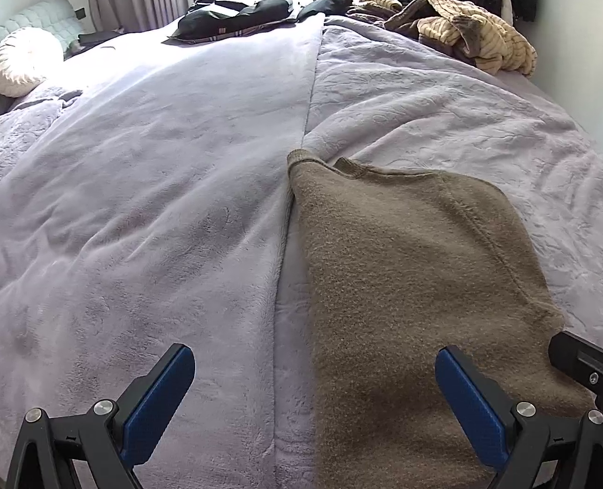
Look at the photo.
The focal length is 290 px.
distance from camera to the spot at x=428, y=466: 11.2 centimetres
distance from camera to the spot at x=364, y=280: 17.6 centimetres
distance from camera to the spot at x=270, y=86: 42.5 centimetres
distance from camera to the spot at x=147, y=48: 63.1 centimetres
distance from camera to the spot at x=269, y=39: 57.0 centimetres
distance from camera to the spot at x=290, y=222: 26.1 centimetres
